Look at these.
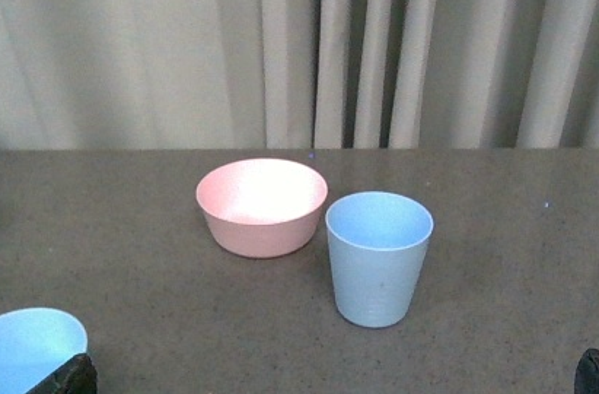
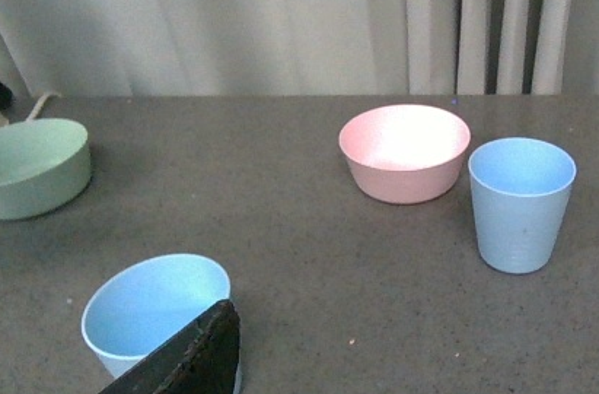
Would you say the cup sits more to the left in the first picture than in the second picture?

yes

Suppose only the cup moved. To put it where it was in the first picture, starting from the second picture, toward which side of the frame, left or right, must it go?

left

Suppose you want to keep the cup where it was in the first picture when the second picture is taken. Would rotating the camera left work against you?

yes

